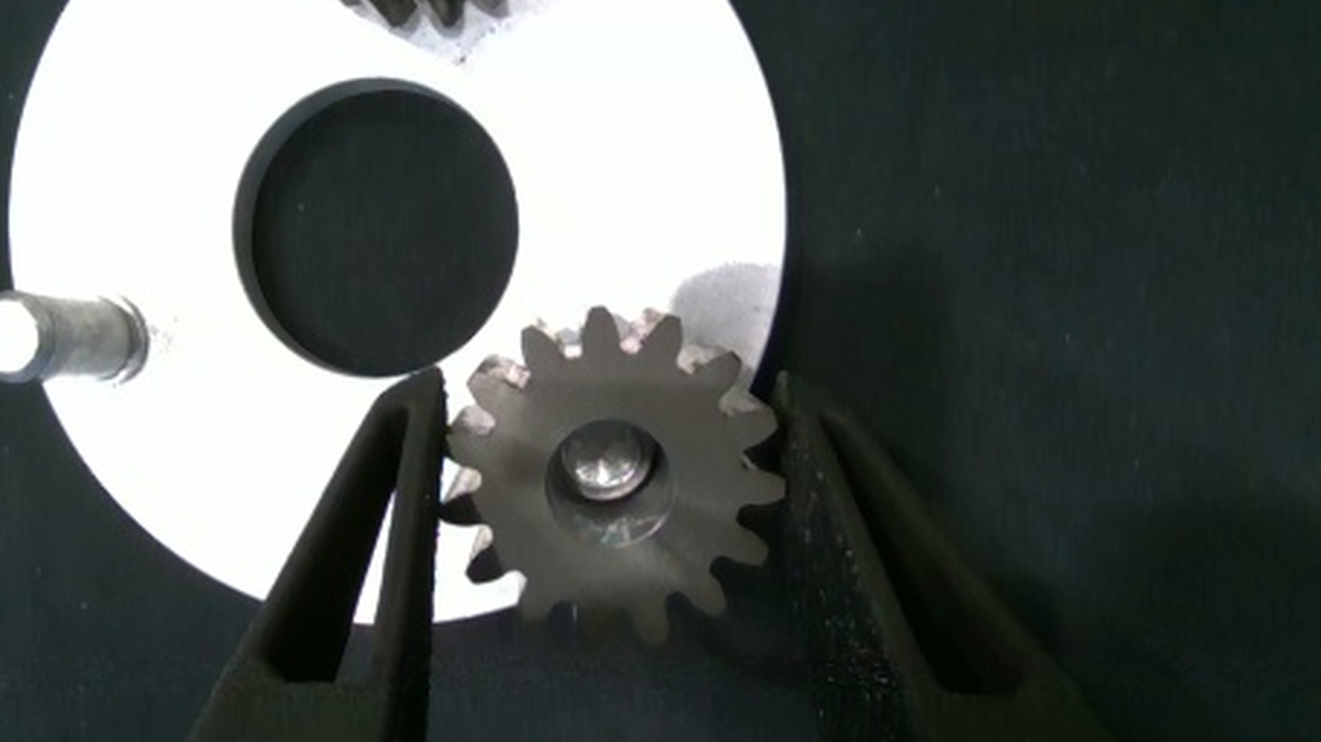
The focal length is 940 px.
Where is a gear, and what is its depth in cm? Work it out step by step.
Location: (606, 479)
Opposite edges: (584, 621), (648, 315)
Span in the image = sqrt((648 - 584)**2 + (621 - 315)**2) = 313 px
Real span ~ 3.8 cm
Depth = focal length * real span / span in the image = 940 * 3.8 / 313 = 11.4 cm
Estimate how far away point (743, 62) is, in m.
0.151
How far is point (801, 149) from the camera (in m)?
0.156
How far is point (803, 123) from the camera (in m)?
0.155
